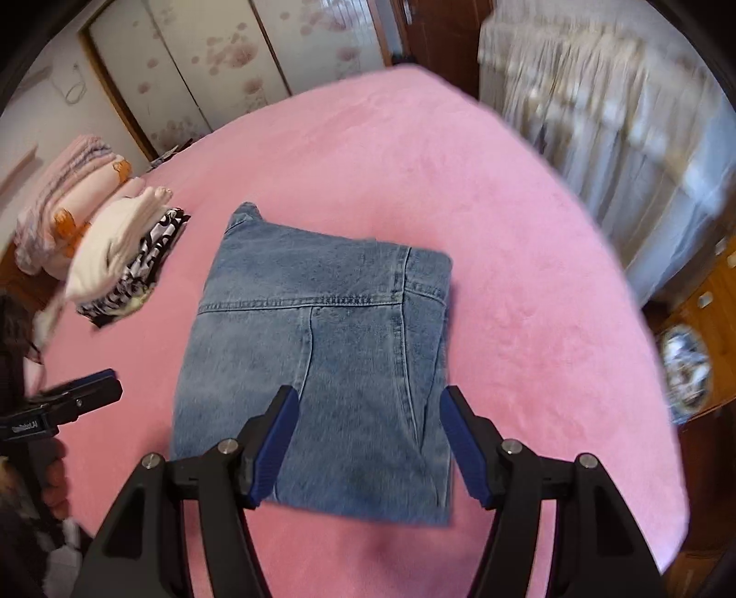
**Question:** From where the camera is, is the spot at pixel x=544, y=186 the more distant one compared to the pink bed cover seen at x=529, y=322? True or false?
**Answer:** True.

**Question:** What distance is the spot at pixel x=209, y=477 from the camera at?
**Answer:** The range from the camera to the spot at pixel x=209, y=477 is 6.0 cm.

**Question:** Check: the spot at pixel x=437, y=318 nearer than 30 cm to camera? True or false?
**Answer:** True.

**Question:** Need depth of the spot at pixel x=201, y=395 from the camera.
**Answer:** The camera is separated from the spot at pixel x=201, y=395 by 22.8 cm.

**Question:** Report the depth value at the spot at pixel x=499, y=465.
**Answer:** Along the camera's viewing axis, the spot at pixel x=499, y=465 is 6.9 cm out.

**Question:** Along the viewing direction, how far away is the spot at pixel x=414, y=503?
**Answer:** The z-distance from the camera to the spot at pixel x=414, y=503 is 17.2 cm.

